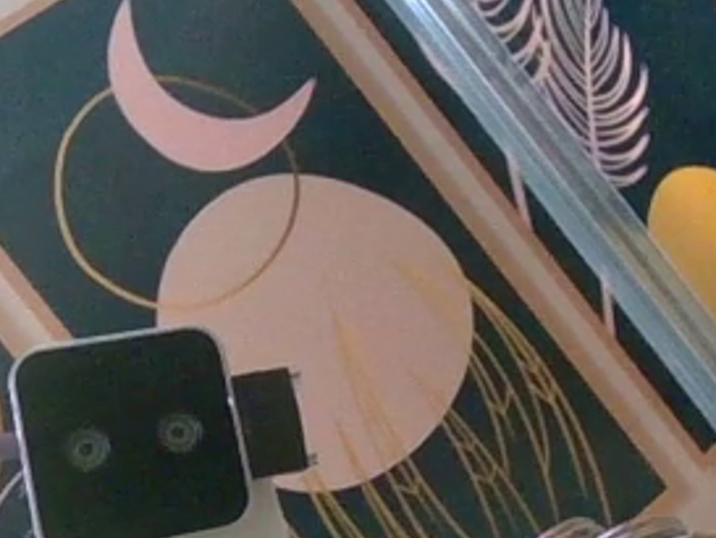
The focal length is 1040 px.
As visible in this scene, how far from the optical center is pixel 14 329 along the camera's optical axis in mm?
766

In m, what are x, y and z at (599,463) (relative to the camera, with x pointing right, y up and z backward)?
(0.200, -0.161, -0.846)

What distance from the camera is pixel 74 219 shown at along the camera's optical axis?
79.7cm

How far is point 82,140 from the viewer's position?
812mm

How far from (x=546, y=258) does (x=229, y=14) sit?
0.327 metres

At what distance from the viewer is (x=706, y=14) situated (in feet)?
2.242

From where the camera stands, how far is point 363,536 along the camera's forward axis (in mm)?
788

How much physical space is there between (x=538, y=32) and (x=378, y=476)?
36.6 centimetres

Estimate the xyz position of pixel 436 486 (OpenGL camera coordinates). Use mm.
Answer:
(63, -173, -811)

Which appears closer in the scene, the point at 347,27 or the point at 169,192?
the point at 169,192

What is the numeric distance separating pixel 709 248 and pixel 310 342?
1.049 ft

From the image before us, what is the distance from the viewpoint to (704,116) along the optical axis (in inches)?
29.04

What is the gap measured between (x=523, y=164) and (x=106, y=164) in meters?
0.341

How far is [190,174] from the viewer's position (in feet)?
2.714

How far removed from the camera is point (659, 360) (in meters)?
0.881

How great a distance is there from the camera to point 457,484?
0.816 meters

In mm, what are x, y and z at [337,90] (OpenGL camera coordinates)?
(-17, 143, -872)

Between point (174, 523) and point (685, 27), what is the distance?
1.974ft

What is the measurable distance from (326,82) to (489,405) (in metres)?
0.295
